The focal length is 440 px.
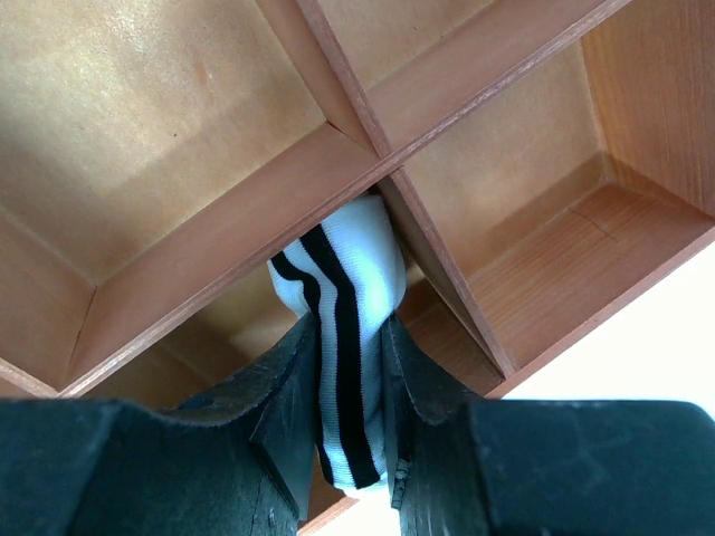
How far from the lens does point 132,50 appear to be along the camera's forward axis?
100 mm

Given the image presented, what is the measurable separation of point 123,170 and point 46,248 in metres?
0.028

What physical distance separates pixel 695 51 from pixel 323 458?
14.7cm

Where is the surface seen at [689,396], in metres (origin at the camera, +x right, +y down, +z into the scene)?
(0.220, 0.089, 0.295)

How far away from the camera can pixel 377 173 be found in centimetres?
8.8

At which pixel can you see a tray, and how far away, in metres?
(223,218), 0.109 metres

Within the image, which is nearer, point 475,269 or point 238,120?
point 238,120

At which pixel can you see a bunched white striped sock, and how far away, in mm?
[335,268], 120 mm

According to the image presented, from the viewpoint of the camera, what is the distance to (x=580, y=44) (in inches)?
5.48

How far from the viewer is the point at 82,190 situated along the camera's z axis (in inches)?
4.30

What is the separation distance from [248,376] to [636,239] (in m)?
0.131

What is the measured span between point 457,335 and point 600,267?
0.173 feet

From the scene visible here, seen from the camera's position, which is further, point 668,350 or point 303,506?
point 668,350

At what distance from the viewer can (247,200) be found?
0.359 ft

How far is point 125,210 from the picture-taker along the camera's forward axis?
0.115 m

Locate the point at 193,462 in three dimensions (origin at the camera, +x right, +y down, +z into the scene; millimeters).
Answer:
(-19, 22, 48)

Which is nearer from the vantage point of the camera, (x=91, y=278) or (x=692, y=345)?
(x=91, y=278)

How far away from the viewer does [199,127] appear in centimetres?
11.2

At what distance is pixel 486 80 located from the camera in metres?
0.090
